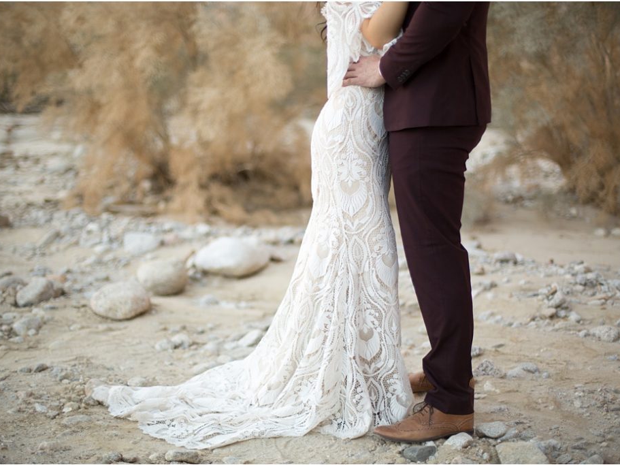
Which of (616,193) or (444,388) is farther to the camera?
(616,193)

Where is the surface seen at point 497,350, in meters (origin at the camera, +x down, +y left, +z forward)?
(0.64, -1.02, 3.35)

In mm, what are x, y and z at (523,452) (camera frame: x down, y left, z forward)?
(801, -778, 2236)

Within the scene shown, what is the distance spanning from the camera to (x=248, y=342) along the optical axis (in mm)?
3602

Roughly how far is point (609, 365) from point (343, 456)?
5.10ft

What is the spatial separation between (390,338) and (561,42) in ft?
13.7

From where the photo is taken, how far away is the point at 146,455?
7.61ft

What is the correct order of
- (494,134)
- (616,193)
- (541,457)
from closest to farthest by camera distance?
(541,457) < (616,193) < (494,134)

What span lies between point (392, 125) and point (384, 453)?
123 centimetres

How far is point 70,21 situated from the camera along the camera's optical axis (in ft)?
20.5

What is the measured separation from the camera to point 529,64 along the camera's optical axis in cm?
609

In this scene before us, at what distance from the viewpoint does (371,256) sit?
7.94 feet

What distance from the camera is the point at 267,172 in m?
7.38

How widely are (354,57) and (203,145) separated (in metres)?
4.72

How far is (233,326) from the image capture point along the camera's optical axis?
3917 mm

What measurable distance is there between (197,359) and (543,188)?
5376 millimetres

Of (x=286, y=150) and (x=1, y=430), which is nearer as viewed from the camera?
(x=1, y=430)

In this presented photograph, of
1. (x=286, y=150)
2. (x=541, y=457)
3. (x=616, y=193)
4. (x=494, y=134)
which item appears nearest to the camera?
(x=541, y=457)

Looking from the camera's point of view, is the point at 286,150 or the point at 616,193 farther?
the point at 286,150

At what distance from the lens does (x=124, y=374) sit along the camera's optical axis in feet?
10.3

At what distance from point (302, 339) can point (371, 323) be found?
0.30m

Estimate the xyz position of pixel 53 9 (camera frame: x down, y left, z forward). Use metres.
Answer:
(-2.49, 2.86, 6.74)

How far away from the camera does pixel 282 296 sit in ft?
14.8
